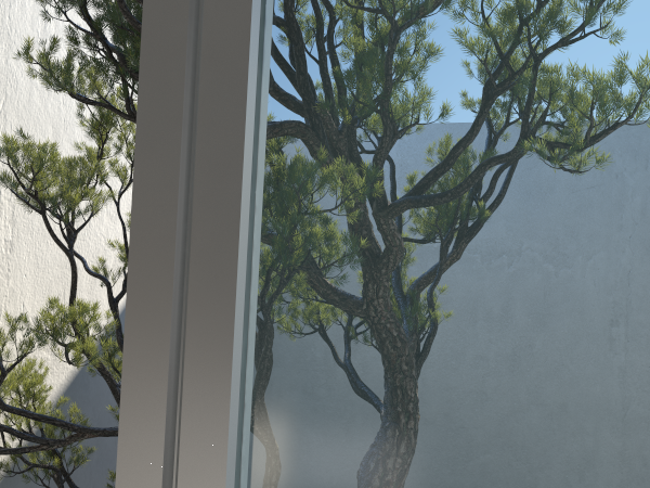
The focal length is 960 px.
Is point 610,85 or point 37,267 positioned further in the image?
point 37,267

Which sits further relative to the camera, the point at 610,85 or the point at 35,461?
the point at 35,461

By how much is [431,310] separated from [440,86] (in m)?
0.08

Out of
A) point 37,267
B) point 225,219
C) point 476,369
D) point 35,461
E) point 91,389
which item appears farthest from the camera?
point 91,389

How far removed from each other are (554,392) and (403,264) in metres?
0.07

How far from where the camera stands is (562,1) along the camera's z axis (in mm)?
329

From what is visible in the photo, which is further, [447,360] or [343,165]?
[343,165]

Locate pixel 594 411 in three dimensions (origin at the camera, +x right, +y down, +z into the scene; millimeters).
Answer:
(88, 54, 306)

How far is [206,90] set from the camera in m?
0.35

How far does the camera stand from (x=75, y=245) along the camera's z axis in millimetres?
4564

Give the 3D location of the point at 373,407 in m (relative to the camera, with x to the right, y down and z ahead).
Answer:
(0.02, 0.06, 0.33)

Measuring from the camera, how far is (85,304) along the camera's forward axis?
3.02 metres

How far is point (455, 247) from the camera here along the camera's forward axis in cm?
33

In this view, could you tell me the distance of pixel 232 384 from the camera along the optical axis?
33 cm

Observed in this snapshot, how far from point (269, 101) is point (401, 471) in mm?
140

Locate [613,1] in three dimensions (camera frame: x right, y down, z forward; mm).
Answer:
(96, -80, 324)

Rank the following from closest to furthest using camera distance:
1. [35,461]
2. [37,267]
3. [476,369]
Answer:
[476,369], [35,461], [37,267]

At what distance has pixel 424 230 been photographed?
0.33 m

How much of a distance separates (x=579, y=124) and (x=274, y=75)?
0.11 meters

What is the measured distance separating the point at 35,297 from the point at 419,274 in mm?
4134

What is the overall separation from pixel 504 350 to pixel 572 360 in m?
0.02

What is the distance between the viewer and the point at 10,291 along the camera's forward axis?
161 inches

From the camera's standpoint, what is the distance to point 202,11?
0.36 meters
